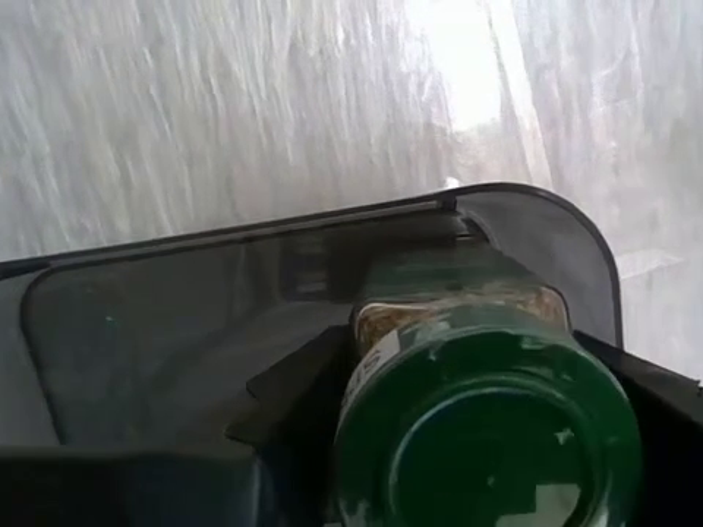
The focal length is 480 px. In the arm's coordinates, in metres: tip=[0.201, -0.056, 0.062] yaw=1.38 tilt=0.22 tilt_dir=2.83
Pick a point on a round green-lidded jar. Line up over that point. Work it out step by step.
Round green-lidded jar: at (486, 425)
Where the gripper would land: (462, 345)
Error right in the picture ≈ -0.003 m
Error up in the picture ≈ 0.004 m
Picture right, in the arm's axes = (cos(yaw), sin(yaw)) = (cos(1.38), sin(1.38)) = (0.190, 0.982)
Picture up, in the arm's axes = (-sin(yaw), cos(yaw)) = (-0.982, 0.190)
Move = error right × picture right + error up × picture up = -0.003 × (0.190, 0.982) + 0.004 × (-0.982, 0.190) = (-0.004, -0.002) m
Target = tip + move = (0.201, -0.056) + (-0.004, -0.002) = (0.197, -0.058) m
Length of the move = √((-0.004)² + (-0.002)²) = 0.004 m
Lined up before the move (within 0.02 m)? 0.004 < 0.02, so yes
